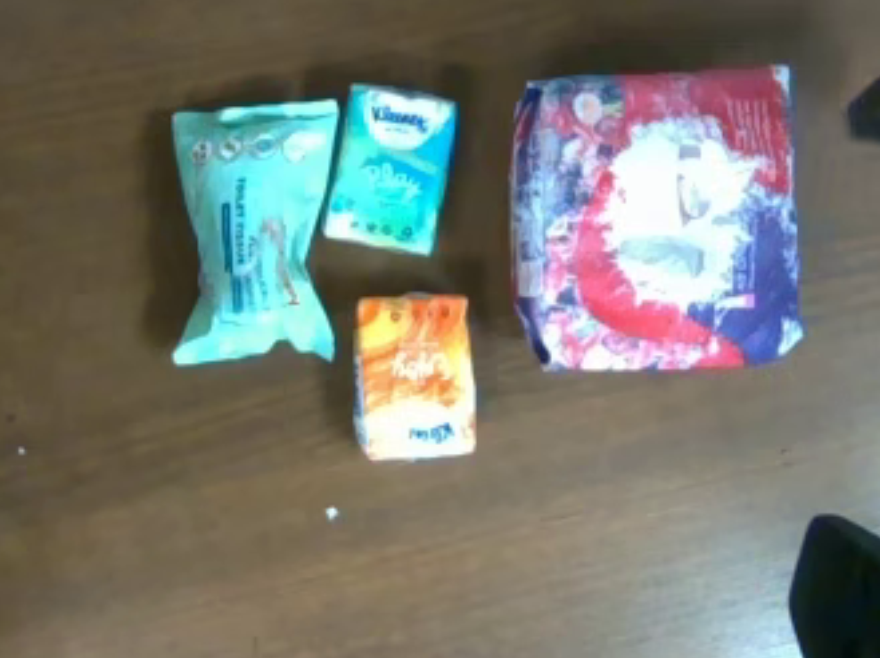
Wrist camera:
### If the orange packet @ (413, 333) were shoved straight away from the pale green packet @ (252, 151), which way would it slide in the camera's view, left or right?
right

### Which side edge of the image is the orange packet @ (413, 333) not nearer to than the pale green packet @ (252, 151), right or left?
left

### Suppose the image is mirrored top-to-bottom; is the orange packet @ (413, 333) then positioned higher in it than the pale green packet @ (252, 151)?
yes

